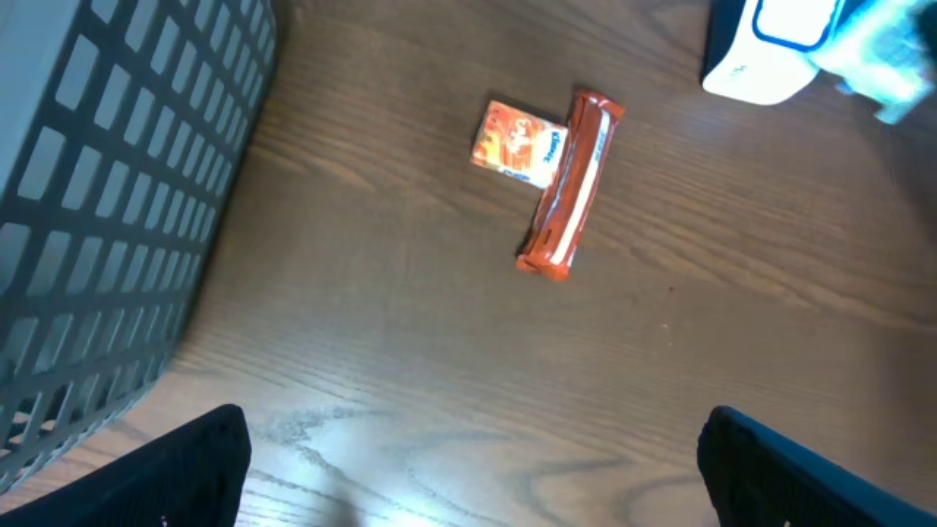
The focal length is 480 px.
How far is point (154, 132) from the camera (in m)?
0.238
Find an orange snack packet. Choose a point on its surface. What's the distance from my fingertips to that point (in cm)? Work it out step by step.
Where the fingertips would meet: at (467, 432), depth ≈ 9.5 cm
Orange snack packet: at (548, 251), depth ≈ 41.9 cm
Forward = object depth - fingertip depth = 41.9 - 9.5 = 32.4 cm
Right of the fingertips ≈ 6.8 cm
Down from the fingertips ≈ -4.5 cm
Straight-line distance = √(forward² + right² + down²) = √(32.4² + 6.8² + (-4.5)²) = 33.4 cm
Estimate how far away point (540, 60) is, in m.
0.456
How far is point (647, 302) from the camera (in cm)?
45.1
